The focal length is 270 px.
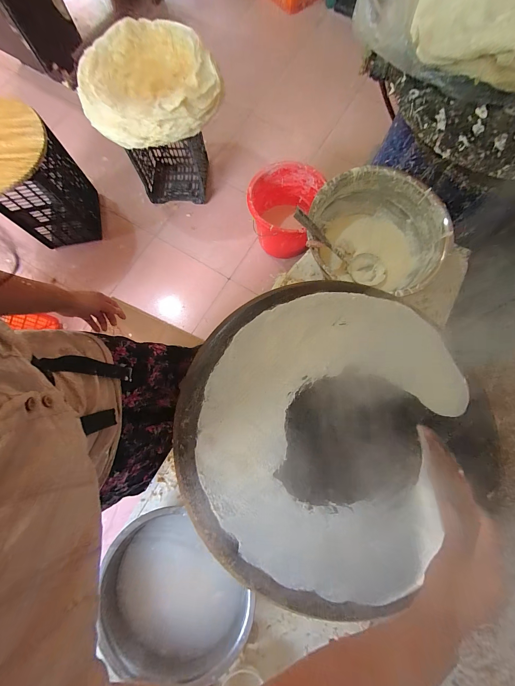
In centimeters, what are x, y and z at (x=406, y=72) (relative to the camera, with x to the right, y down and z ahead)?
(38.6, -70.4, 69.5)

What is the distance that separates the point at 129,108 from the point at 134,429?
1.103 metres

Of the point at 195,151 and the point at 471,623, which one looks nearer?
the point at 471,623

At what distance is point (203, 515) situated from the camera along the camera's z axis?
0.438m

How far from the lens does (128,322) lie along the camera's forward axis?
1.379m

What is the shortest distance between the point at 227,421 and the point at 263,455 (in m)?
0.081

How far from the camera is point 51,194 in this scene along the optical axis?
1.144m

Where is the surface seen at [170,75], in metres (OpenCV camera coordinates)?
(-0.326, -1.005, 1.006)

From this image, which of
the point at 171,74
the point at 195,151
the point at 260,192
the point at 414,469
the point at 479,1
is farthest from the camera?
the point at 195,151

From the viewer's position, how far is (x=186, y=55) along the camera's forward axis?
101.5 centimetres

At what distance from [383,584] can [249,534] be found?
21.2cm

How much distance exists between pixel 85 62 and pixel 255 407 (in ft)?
4.722

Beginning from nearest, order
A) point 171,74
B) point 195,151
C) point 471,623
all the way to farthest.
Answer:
point 471,623
point 171,74
point 195,151

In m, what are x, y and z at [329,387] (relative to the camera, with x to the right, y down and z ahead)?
(0.125, 0.077, 0.464)

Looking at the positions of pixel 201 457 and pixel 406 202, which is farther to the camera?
pixel 406 202

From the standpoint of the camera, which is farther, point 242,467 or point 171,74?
point 171,74

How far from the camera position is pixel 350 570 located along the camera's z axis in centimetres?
41.5

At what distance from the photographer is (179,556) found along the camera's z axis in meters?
0.648

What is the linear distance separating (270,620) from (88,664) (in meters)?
0.670

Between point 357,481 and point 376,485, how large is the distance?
0.029 meters

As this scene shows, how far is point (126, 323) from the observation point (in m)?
1.372

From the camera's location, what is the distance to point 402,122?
741 millimetres

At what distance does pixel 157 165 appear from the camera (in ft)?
5.039
